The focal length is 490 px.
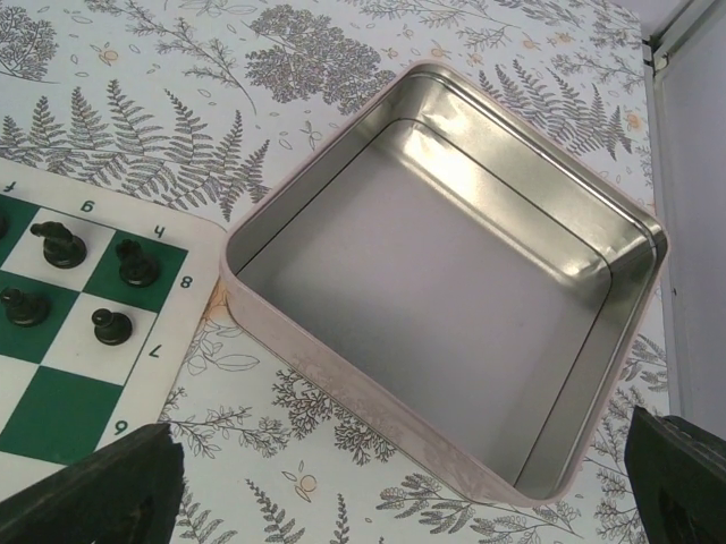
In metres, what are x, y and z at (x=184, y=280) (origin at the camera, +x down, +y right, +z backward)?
(0.004, -0.091, -0.258)

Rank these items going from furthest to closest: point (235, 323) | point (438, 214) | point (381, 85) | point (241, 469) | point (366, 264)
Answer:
point (381, 85), point (438, 214), point (366, 264), point (235, 323), point (241, 469)

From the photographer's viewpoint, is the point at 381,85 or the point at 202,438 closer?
the point at 202,438

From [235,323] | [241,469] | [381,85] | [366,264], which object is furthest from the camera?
[381,85]

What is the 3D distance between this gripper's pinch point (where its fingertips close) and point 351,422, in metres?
0.16

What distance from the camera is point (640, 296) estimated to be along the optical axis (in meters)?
0.26

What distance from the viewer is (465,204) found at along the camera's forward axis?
1.035 ft

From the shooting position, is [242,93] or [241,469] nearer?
[241,469]

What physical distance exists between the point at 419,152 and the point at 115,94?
186 millimetres

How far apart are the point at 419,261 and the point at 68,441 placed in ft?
0.64

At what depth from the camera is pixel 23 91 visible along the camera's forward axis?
28.6cm

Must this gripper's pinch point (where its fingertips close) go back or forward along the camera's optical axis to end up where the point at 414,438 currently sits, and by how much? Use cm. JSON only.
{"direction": "forward", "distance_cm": 12.4}

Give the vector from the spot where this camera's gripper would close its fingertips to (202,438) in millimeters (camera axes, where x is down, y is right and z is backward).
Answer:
(42, -84, -136)

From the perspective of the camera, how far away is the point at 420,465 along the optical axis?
0.796ft

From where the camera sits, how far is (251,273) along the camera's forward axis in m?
0.27

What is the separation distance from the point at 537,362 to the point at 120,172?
0.26 metres

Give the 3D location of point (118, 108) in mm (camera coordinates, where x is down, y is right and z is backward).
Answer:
(-95, -141, -293)

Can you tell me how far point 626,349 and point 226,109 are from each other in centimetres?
26.6

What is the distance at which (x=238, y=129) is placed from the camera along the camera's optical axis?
304mm

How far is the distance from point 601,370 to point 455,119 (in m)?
0.17

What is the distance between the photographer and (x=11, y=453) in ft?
0.70

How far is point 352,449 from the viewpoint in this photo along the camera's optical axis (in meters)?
0.24

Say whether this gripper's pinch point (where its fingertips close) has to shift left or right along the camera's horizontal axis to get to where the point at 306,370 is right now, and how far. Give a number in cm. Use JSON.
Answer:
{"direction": "left", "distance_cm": 3.7}

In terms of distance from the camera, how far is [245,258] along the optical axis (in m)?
0.26

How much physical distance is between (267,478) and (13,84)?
0.842ft

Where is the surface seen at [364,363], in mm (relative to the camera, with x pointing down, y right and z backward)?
(49, 1, -260)

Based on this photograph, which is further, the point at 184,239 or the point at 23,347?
the point at 184,239
